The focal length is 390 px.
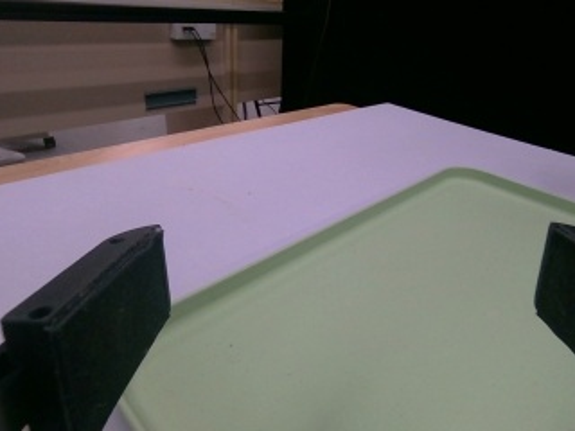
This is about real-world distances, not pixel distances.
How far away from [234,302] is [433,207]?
0.207 metres

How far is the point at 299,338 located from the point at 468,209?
8.64 inches

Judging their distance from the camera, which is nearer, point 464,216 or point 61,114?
point 464,216

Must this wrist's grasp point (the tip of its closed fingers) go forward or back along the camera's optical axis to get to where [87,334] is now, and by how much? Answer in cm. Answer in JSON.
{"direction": "back", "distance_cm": 4.8}

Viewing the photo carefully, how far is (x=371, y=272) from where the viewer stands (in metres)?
0.254

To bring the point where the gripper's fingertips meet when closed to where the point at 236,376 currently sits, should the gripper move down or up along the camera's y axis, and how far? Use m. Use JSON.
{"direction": "down", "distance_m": 0.067}

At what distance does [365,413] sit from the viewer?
0.167m

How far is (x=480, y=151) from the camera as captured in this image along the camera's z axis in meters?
0.487

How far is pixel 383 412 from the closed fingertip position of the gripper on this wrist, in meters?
0.099

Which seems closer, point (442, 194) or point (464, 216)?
point (464, 216)

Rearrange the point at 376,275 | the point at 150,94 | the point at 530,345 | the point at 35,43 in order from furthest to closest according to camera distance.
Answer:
the point at 150,94 > the point at 35,43 > the point at 376,275 > the point at 530,345

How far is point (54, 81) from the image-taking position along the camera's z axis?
119.8cm

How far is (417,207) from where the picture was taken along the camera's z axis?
1.112ft

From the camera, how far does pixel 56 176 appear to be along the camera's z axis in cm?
35.2

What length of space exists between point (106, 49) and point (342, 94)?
75.8 cm

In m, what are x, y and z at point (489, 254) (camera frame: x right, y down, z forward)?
(0.149, 0.029, 0.279)

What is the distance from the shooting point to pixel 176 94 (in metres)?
1.465

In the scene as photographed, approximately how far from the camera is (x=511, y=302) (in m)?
0.234

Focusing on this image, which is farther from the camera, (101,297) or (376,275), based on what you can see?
(376,275)

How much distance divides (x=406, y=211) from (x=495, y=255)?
0.262 feet

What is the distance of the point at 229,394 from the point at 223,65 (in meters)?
1.521

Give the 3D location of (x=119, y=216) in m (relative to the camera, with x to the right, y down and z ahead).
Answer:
(-0.127, 0.001, 0.302)

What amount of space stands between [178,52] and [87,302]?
4.922ft

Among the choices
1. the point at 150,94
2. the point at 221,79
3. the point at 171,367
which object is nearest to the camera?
the point at 171,367

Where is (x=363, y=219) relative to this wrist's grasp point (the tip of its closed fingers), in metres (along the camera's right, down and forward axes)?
(0.045, -0.004, 0.194)

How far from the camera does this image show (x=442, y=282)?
0.812 feet

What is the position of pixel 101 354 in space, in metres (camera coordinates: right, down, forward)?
(-0.032, 0.024, 0.068)
